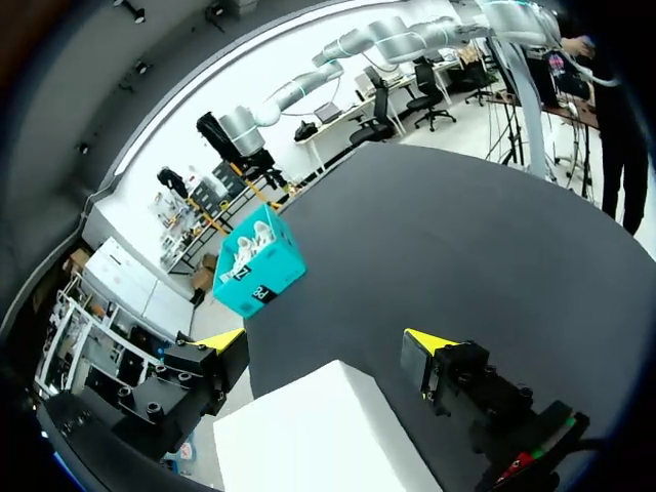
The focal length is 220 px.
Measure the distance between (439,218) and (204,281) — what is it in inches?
136.85

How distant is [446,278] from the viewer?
40.0 centimetres

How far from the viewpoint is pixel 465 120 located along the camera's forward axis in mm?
2184

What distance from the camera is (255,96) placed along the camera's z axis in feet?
8.224

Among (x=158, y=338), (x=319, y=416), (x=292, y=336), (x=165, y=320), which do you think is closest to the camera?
(x=319, y=416)

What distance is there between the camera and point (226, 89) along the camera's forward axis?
7.537 feet

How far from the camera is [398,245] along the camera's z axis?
0.538m

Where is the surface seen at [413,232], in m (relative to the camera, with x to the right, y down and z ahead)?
(0.231, -0.051, 0.537)

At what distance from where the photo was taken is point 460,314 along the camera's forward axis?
33.4cm

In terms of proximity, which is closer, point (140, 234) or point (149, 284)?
point (149, 284)

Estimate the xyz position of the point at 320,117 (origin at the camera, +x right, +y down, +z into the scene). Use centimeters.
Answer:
(-8.5, -200.5, 279.8)

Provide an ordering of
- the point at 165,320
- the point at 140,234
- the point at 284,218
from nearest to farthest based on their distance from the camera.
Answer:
the point at 284,218 → the point at 165,320 → the point at 140,234

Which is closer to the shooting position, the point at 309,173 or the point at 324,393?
the point at 324,393

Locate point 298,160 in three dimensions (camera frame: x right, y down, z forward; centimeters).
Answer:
(-42.4, -142.1, 315.9)

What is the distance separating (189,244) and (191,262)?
81.6 centimetres

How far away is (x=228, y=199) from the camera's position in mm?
2832

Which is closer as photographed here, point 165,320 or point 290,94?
point 290,94

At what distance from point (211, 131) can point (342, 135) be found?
205.6cm

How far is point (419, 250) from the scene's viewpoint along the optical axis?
486 mm

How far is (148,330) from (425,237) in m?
3.227

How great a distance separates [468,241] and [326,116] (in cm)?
314.2

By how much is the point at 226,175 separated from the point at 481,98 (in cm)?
436.4

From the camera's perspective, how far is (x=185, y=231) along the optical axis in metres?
2.935
